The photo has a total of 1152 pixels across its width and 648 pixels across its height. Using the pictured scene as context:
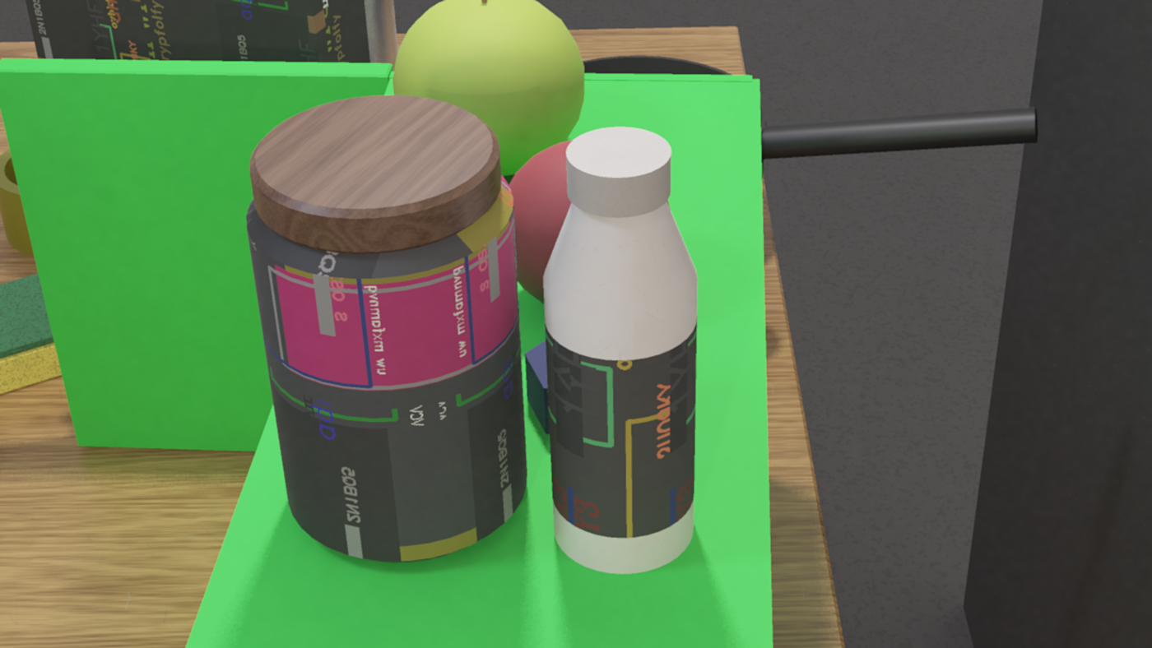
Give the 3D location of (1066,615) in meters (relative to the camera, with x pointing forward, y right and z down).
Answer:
(1.435, 0.396, 0.236)

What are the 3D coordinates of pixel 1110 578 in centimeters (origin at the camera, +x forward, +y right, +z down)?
(130.6, 39.3, 18.7)

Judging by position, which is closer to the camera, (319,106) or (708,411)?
(319,106)

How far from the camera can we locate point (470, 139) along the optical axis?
20.90 inches

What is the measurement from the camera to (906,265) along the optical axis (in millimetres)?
2402

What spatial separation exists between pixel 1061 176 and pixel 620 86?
68.0 cm

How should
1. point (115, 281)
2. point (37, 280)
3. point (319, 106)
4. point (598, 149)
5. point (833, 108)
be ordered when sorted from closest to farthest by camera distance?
1. point (598, 149)
2. point (319, 106)
3. point (115, 281)
4. point (37, 280)
5. point (833, 108)

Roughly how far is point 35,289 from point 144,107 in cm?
26.1

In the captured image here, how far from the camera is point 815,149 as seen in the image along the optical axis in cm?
111.0

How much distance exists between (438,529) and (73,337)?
0.48m

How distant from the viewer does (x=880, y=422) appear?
2.12 m

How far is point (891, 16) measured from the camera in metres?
3.06

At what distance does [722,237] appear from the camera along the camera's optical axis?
0.73 metres

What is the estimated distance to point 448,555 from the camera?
0.58 m

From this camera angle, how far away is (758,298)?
0.70 meters

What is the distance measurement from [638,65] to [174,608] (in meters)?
0.51

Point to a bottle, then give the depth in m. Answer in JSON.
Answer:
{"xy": [621, 358], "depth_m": 0.520}

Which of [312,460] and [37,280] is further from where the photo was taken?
[37,280]
